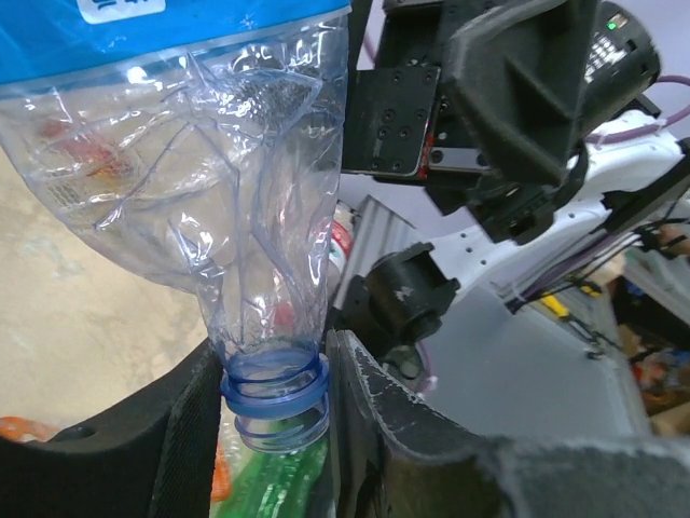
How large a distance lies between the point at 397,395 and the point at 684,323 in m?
1.524

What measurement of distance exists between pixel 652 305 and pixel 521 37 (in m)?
1.402

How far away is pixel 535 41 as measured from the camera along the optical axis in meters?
0.152

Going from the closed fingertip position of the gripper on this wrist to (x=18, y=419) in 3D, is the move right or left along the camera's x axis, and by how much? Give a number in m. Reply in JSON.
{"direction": "left", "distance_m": 0.200}

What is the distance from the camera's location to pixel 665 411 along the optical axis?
2115 mm

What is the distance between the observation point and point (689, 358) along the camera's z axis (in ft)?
7.081

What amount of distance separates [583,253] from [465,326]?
20.7 centimetres

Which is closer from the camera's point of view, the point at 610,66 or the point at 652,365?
the point at 610,66

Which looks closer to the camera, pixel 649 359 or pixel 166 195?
pixel 166 195

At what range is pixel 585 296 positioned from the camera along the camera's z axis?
3.256ft

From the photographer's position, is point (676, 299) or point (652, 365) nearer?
point (676, 299)

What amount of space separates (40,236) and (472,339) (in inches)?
22.56

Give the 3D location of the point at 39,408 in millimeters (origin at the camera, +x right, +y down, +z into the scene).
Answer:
(-236, 115, 336)

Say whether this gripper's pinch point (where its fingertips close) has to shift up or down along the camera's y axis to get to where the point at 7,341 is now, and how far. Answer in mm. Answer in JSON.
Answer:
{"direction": "down", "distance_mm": 41}

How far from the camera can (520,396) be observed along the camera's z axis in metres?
0.677

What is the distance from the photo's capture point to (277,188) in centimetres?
12.1

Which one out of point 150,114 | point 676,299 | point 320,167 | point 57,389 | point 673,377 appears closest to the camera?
point 150,114

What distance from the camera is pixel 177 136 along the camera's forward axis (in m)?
0.109

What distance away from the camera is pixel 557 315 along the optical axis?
879 millimetres

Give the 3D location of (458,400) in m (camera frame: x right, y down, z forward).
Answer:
(0.144, 0.181, 0.601)

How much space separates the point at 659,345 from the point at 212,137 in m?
1.637

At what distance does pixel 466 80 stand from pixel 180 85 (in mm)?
75

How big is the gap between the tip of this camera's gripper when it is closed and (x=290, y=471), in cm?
26.0

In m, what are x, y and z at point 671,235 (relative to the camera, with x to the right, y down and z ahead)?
(0.478, -0.034, 0.715)

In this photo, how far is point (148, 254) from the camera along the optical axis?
115mm

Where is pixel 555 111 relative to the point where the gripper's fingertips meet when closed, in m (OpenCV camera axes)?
(0.086, -0.072, 0.005)

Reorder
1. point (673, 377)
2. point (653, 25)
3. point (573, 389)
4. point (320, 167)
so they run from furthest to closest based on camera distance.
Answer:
point (673, 377)
point (573, 389)
point (653, 25)
point (320, 167)
